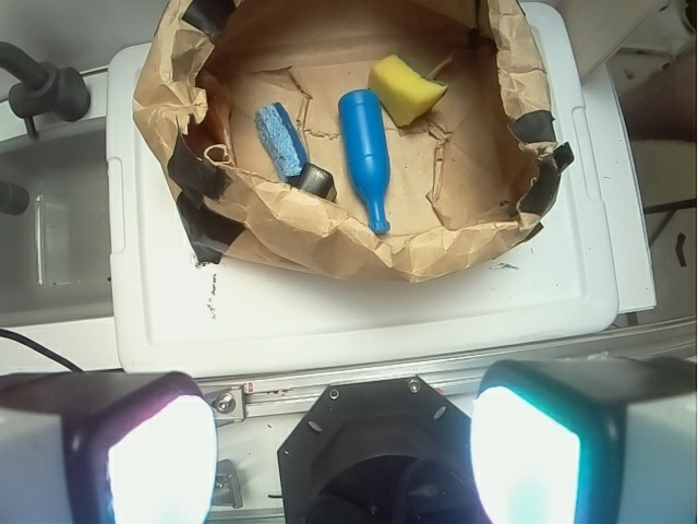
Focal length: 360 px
Estimate how far from the lens the spot at (470, 59) is.
(A) 80.9 cm
(B) 49.0 cm
(C) 29.7 cm
(D) 18.0 cm
(C) 29.7 cm
is the spot at (447, 195) closer than 10 cm to the camera
(A) Yes
(B) No
(B) No
I need the actual distance from the spot at (459, 198) to the spot at (399, 257), not the on-screen one.
(A) 12.8 cm
(B) 6.5 cm
(C) 3.2 cm
(D) 1.6 cm
(A) 12.8 cm
Of the spot at (399, 257) and the spot at (368, 61), which one is farther from the camera?
(A) the spot at (368, 61)
(B) the spot at (399, 257)
(A) the spot at (368, 61)
At what distance from the camera does the spot at (320, 189) appear?
(A) 44.0 cm
(B) 26.3 cm
(B) 26.3 cm
